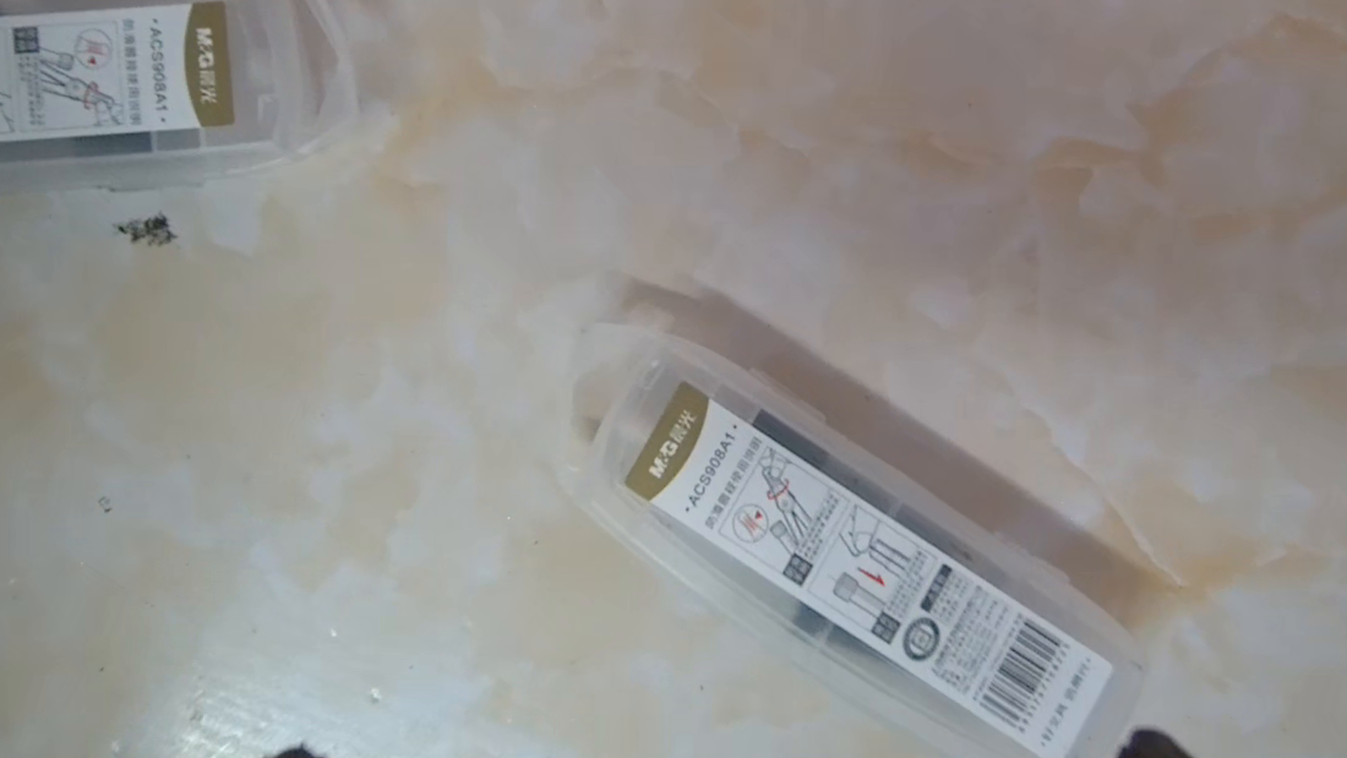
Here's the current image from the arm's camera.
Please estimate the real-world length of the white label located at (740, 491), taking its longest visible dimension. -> approx. 11.3 cm
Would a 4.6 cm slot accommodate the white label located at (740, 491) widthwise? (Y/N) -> Y
